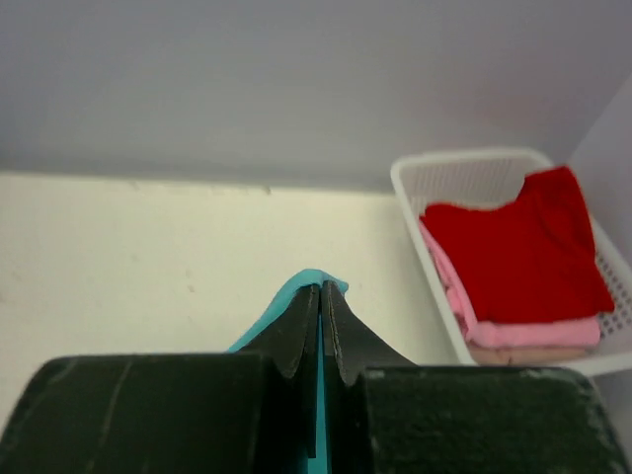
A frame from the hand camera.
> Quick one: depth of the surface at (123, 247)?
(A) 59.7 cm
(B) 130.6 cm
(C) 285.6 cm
(A) 59.7 cm
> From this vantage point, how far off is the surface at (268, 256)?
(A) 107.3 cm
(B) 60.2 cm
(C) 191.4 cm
(B) 60.2 cm
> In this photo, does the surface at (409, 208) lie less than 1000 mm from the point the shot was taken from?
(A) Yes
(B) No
(A) Yes
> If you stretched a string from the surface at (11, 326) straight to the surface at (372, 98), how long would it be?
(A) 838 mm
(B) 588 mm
(B) 588 mm
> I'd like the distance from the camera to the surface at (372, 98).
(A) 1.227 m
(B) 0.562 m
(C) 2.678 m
(B) 0.562 m
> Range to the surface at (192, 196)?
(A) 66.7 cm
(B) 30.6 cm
(A) 66.7 cm
